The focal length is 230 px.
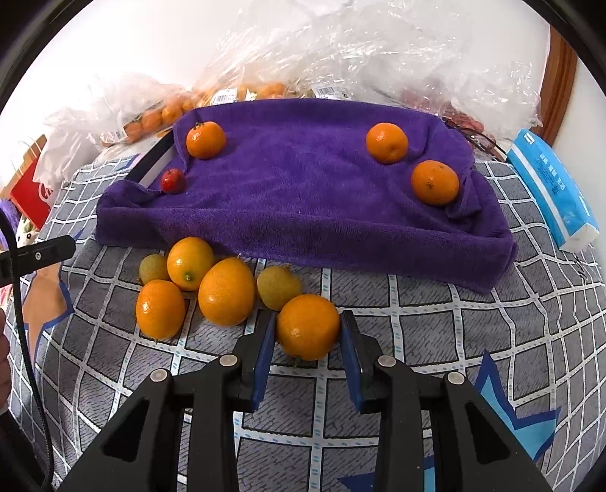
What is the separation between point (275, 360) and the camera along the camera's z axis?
11.7 centimetres

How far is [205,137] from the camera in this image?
19.8 centimetres

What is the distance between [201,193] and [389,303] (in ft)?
0.574

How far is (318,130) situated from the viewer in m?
0.241

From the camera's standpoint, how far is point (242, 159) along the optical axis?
0.212 metres

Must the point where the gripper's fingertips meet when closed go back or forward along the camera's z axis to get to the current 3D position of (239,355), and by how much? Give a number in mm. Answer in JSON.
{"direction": "back", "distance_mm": 49}

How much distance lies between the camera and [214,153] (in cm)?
21.4

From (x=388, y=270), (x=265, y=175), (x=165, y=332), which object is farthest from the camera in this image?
(x=265, y=175)

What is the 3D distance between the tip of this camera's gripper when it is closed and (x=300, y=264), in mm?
36

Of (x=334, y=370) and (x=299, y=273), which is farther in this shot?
(x=299, y=273)

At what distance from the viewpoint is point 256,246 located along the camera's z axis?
139 mm

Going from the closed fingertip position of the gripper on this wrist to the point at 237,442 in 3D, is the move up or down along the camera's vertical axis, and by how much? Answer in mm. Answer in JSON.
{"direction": "down", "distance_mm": 58}

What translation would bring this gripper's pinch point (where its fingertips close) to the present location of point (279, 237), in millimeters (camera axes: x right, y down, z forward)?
(-17, -48, 2)

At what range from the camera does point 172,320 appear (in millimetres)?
113

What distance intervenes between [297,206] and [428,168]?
109mm

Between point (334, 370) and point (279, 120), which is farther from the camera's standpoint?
point (279, 120)

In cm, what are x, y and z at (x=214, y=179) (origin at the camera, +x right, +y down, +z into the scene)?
(-8.6, -7.3, 19.6)

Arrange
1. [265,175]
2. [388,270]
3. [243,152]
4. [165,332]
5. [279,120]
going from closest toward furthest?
[165,332]
[388,270]
[265,175]
[243,152]
[279,120]

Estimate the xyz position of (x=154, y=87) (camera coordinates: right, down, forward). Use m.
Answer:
(-0.254, -0.283, 0.245)

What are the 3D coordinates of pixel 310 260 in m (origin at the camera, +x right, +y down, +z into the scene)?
(0.002, 0.002, 0.142)

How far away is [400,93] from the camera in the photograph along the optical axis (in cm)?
23.1

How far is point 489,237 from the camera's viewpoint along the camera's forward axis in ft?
0.374

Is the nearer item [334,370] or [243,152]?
[334,370]

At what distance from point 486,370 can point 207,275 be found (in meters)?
0.175

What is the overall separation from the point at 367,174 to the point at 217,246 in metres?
0.139

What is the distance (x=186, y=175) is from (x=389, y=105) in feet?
0.798

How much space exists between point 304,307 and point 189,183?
0.569ft
